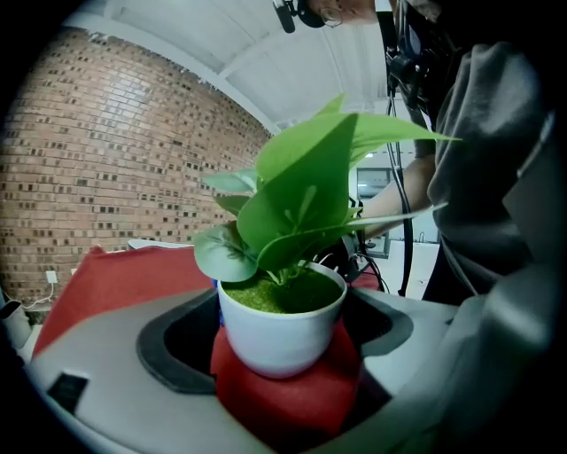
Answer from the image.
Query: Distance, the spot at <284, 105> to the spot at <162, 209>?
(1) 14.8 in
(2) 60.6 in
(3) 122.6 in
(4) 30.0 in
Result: (3)
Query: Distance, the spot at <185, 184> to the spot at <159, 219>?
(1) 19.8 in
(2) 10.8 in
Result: (1)
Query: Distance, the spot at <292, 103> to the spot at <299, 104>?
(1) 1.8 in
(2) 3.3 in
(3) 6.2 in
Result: (3)
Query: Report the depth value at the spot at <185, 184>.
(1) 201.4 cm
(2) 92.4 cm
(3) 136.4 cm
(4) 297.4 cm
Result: (3)
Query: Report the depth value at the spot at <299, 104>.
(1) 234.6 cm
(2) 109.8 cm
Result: (1)
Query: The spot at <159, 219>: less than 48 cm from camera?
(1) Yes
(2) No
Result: (2)
